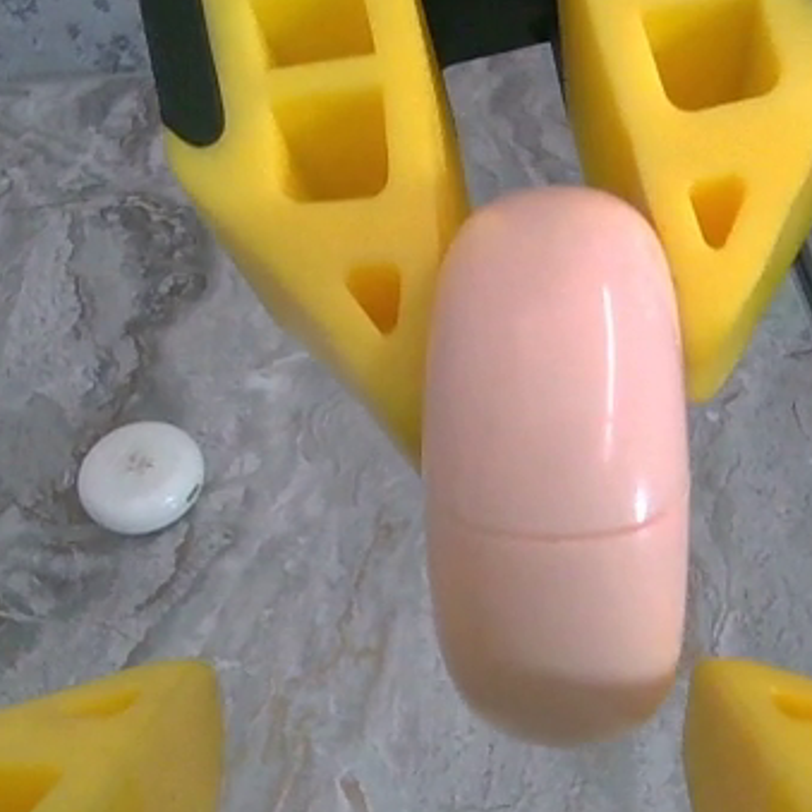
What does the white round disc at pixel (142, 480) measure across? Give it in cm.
Around 4.9 centimetres across.
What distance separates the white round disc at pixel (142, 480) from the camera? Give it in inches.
I'd say 14.4 inches.
